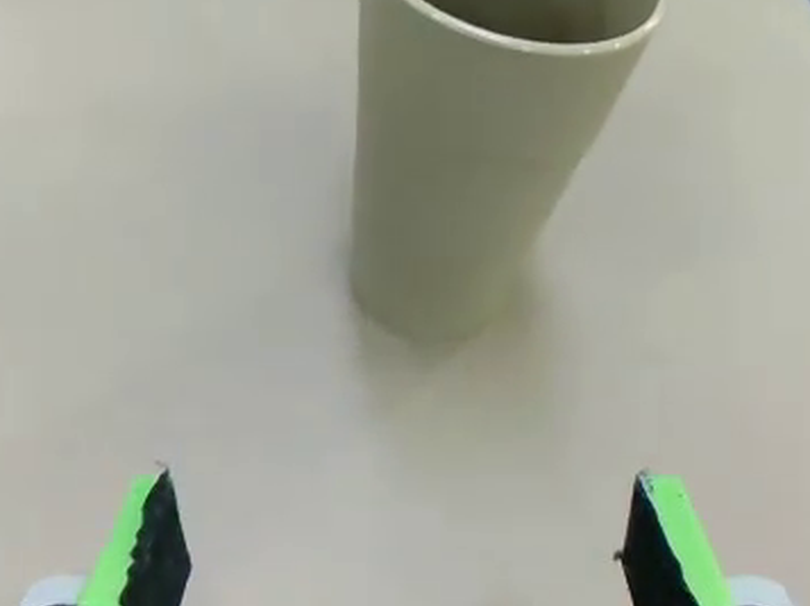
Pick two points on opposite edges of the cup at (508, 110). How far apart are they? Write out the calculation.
Actual size ≈ 7.3 cm
Opposite edges: (358, 104), (605, 114)
Size in the image = sqrt((605 - 358)^2 + (114 - 104)^2) = 247 px
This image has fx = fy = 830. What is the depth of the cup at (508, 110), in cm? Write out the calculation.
Depth = focal length * actual size / size in the image = 830 * 7.3 / 247 = 24.5 cm
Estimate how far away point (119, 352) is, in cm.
30.1
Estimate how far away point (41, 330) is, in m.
0.302
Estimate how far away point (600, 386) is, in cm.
32.0
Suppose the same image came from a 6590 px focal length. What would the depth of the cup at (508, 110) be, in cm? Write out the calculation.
Depth = focal length * actual size / size in the image = 6590 * 7.3 / 247 = 194.8 cm
